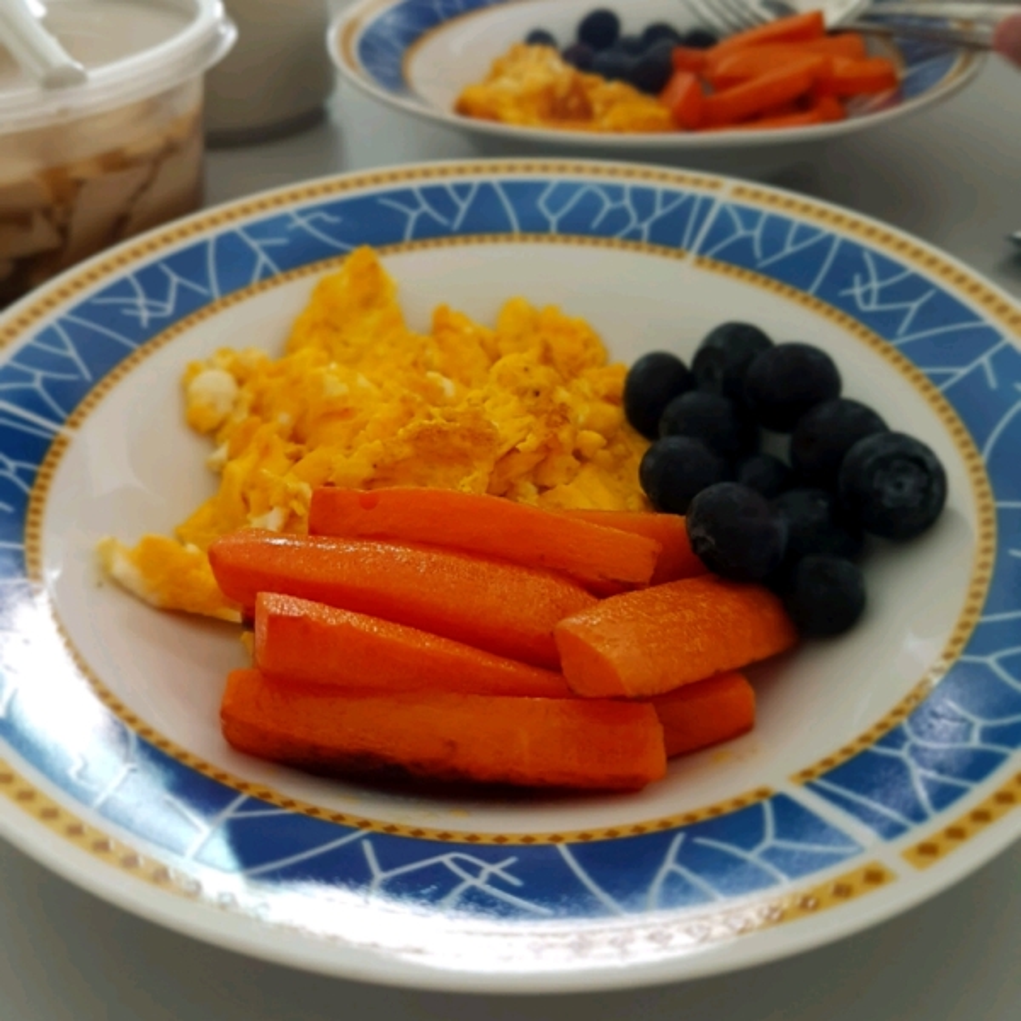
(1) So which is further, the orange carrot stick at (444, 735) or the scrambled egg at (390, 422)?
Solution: scrambled egg
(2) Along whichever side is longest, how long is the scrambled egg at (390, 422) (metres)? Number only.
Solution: 0.106
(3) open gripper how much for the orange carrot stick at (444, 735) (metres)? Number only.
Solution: 0.013
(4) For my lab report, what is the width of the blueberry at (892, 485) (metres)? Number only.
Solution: 0.017
